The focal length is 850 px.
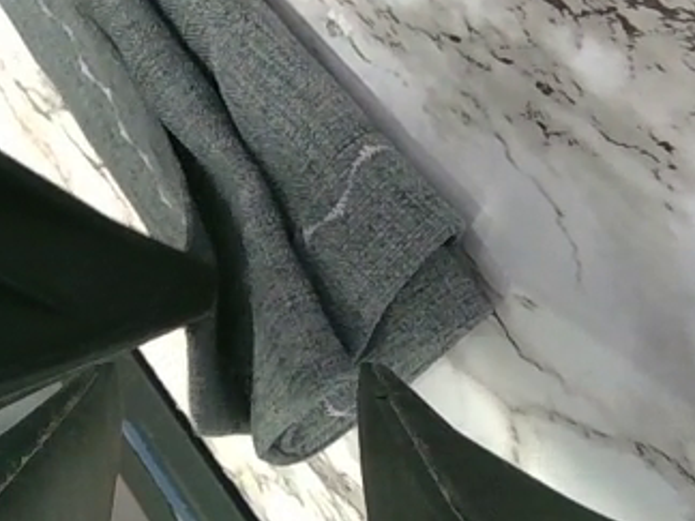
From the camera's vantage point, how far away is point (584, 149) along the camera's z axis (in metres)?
0.14

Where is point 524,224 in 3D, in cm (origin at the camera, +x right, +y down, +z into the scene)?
(3.1, -0.7, 15.5)

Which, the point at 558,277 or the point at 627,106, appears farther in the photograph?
the point at 558,277

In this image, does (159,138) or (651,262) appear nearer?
(651,262)

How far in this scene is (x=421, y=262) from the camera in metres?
0.16

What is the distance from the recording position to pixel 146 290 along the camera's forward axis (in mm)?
186

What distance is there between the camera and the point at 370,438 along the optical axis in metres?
0.13

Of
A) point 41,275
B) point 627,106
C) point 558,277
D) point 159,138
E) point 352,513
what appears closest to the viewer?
point 627,106

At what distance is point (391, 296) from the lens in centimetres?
16.0

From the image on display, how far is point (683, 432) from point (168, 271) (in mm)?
110

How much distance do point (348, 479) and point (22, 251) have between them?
0.12m

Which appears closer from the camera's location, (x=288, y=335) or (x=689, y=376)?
(x=689, y=376)

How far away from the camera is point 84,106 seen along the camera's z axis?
0.792 ft

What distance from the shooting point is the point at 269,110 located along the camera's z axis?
0.560 feet

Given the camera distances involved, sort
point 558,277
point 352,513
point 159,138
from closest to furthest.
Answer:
point 558,277 → point 159,138 → point 352,513

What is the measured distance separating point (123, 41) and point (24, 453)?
12.7 cm

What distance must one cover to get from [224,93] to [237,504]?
21.7 cm

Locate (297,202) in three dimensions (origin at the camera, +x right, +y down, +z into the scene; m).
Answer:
(-0.010, -0.012, 0.170)

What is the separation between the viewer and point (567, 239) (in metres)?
0.15

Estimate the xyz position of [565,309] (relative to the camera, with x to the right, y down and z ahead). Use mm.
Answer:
(39, 9, 156)

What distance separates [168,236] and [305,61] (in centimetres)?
8.0

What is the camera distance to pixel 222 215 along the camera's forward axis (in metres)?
0.19

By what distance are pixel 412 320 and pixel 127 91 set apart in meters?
0.10
